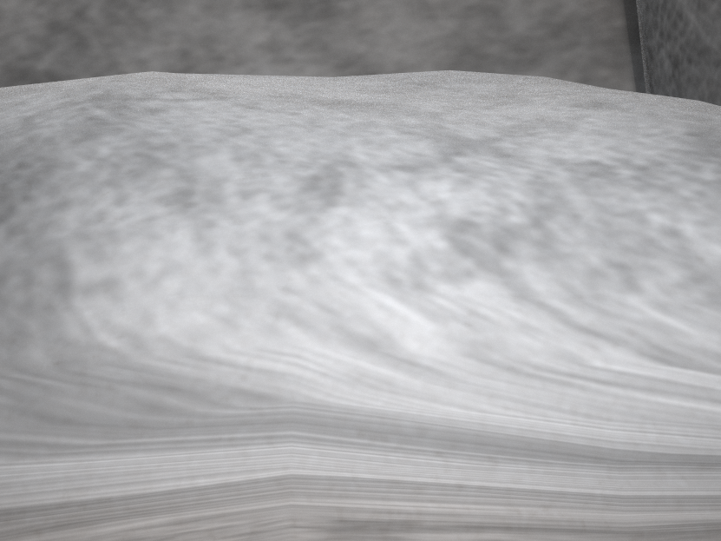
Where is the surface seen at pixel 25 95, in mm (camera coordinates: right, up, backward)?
(-104, 54, -239)

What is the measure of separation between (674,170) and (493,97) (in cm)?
9

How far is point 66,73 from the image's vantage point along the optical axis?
442 millimetres

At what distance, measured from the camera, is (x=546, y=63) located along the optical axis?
426 mm

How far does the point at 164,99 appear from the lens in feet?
0.73

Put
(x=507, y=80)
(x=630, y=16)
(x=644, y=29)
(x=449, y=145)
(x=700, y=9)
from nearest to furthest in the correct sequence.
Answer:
(x=449, y=145)
(x=507, y=80)
(x=700, y=9)
(x=644, y=29)
(x=630, y=16)

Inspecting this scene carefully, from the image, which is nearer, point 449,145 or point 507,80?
point 449,145

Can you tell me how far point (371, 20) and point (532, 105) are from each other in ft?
0.70

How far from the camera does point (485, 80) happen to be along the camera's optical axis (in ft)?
0.99

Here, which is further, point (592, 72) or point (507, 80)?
point (592, 72)

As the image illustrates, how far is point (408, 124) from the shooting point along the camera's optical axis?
0.71 ft

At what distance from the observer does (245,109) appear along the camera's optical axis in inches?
8.7

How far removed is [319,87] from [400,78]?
0.14ft

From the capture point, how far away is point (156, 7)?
44 cm

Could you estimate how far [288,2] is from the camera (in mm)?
432

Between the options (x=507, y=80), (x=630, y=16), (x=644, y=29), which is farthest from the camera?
(x=630, y=16)

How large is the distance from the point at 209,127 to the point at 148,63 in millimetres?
263

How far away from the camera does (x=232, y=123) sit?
0.21 metres

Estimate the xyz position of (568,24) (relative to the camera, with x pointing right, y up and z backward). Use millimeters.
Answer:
(118, 139, -425)

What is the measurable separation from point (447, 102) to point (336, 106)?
0.04m

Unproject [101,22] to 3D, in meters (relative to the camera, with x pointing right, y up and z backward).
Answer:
(-0.15, 0.14, -0.44)

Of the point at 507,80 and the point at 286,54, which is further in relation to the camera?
the point at 286,54

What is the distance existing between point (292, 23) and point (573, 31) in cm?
16
